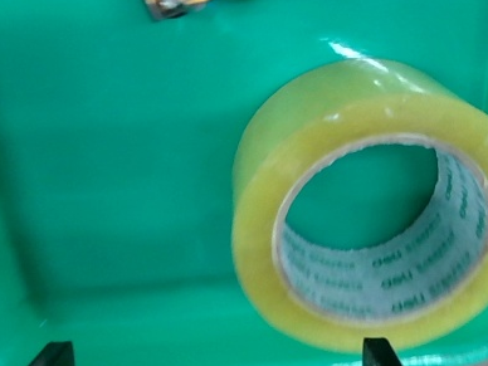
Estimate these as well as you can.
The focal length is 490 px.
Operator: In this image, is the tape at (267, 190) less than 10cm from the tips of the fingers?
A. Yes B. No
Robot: A
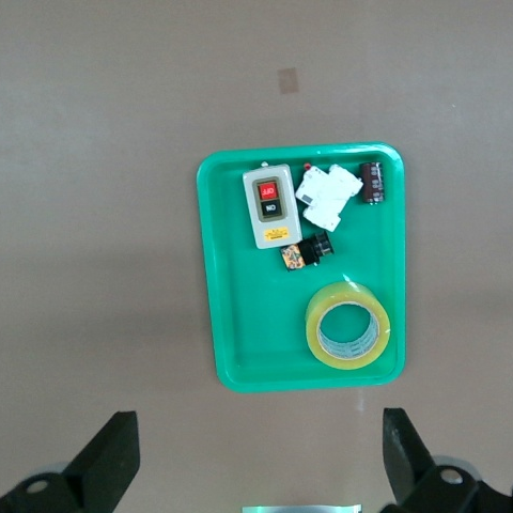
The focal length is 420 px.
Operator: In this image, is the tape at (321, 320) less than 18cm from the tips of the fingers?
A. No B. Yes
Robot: A
